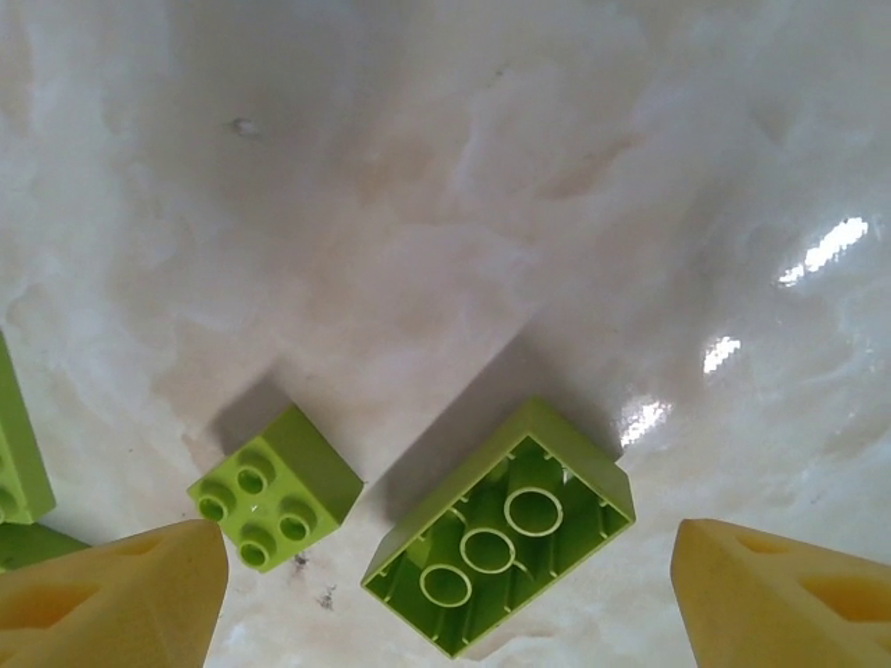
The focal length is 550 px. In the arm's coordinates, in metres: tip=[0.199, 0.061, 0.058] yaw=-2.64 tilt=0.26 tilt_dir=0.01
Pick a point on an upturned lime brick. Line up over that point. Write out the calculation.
Upturned lime brick: pixel (499, 546)
Where the gripper would land: (485, 435)
Gap right in the picture ≈ 0.005 m
Gap up in the picture ≈ -0.029 m
Picture right, in the arm's axes = (cos(yaw), sin(yaw)) = (cos(-2.64), sin(-2.64)) = (-0.877, -0.481)
Picture up, in the arm's axes = (-sin(yaw), cos(yaw)) = (0.481, -0.877)
Move = gap right * picture right + gap up * picture up = 0.005 * (-0.877, -0.481) + (-0.029) * (0.481, -0.877) = (-0.018, 0.023) m
Target = tip + move = (0.199, 0.061) + (-0.018, 0.023) = (0.181, 0.084) m
Distance to move = sqrt((-0.018)^2 + 0.023^2) = 0.029 m
Lined up to begin with (within 0.02 m)? 0.029 >= 0.02, so no
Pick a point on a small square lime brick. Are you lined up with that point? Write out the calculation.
Small square lime brick: pixel (274, 504)
Where the gripper would land: (485, 435)
Gap right in the picture ≈ -0.052 m
Gap up in the picture ≈ -0.020 m
Picture right, in the arm's axes = (cos(yaw), sin(yaw)) = (cos(-2.64), sin(-2.64)) = (-0.877, -0.481)
Picture up, in the arm's axes = (-sin(yaw), cos(yaw)) = (0.481, -0.877)
Move = gap right * picture right + gap up * picture up = -0.052 * (-0.877, -0.481) + (-0.020) * (0.481, -0.877) = (0.036, 0.043) m
Target = tip + move = (0.199, 0.061) + (0.036, 0.043) = (0.235, 0.104) m
Distance to move = sqrt(0.036^2 + 0.043^2) = 0.056 m
Lined up (within 0.02 m)? 0.056 >= 0.02, so no
